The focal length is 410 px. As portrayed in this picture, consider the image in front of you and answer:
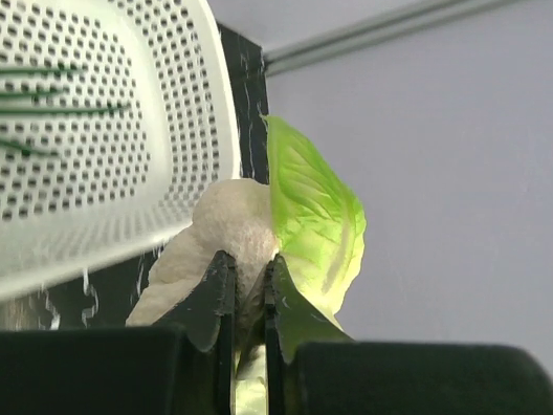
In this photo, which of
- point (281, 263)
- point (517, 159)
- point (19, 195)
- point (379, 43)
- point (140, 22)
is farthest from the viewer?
point (379, 43)

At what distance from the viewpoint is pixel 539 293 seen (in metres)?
0.533

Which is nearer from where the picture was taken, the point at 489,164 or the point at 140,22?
the point at 140,22

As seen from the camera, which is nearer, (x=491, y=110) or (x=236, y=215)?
(x=236, y=215)

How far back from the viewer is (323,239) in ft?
0.495

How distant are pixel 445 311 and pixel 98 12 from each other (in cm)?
56.7

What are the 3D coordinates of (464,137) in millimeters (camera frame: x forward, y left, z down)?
(567, -256, -95)

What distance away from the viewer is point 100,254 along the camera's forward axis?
0.856 ft

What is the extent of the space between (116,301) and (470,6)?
0.562 m

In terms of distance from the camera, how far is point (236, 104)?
57.2 cm

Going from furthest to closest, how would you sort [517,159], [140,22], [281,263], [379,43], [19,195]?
[379,43]
[517,159]
[140,22]
[19,195]
[281,263]

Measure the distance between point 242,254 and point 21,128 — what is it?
10.38 inches

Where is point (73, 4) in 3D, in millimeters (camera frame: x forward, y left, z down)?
(350, 178, -178)

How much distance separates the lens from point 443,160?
581 mm

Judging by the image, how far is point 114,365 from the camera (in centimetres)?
3.3

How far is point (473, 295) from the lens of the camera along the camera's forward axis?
0.569m

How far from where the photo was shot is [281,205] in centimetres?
14.5

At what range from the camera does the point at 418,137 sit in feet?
1.954

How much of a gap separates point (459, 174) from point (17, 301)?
538 millimetres

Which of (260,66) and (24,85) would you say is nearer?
(24,85)

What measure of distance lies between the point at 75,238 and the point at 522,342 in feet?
1.819

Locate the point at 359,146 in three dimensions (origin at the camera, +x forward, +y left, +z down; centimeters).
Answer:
(63.7, -12.8, -9.4)

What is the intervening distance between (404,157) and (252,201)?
501 mm
